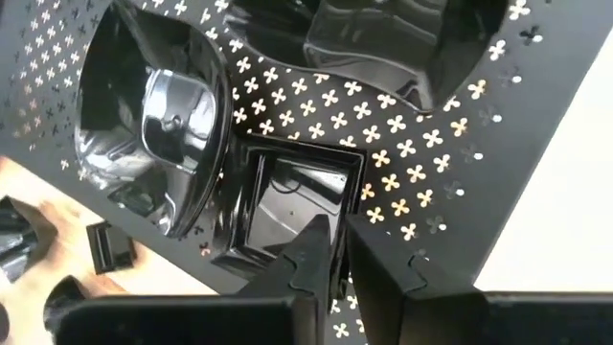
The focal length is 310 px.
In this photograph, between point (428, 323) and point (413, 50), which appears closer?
point (428, 323)

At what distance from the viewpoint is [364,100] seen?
0.135 m

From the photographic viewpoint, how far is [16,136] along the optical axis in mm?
204

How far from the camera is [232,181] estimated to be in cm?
14.0

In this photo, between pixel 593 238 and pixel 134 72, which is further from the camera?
pixel 593 238

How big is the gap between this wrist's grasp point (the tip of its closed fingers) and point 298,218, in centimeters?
3.3

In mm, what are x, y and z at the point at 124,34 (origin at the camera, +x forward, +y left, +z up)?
(144, 88, 65)

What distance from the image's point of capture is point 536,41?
115mm

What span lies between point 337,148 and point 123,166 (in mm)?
100

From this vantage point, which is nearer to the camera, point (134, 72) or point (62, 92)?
point (134, 72)

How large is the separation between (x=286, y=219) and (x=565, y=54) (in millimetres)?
126

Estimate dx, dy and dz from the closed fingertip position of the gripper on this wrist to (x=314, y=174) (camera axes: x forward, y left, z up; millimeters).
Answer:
(25, 10, 18)

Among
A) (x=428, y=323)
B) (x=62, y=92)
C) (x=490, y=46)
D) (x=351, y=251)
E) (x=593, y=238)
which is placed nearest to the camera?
(x=428, y=323)

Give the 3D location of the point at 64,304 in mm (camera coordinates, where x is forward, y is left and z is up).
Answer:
(377, 305, -162)

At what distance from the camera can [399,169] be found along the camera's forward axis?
13.2cm

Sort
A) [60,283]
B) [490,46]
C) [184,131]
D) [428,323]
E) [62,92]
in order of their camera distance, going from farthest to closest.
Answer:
1. [60,283]
2. [62,92]
3. [184,131]
4. [490,46]
5. [428,323]

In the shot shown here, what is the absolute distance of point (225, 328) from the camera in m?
0.036

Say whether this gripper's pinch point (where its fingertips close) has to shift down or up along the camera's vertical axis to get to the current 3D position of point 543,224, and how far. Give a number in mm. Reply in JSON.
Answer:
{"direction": "down", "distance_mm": 23}

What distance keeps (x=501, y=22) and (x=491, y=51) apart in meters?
0.011

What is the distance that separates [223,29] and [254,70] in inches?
1.12

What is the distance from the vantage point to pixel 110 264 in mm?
373

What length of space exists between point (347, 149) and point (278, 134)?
3.5 cm

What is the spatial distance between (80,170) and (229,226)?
11.6 centimetres

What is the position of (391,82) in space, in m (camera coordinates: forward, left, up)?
(0.128, -0.032, 0.037)

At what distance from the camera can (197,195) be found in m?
0.137

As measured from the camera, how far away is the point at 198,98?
0.144 metres

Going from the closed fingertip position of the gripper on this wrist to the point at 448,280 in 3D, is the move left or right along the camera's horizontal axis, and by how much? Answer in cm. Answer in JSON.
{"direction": "right", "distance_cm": 1.7}
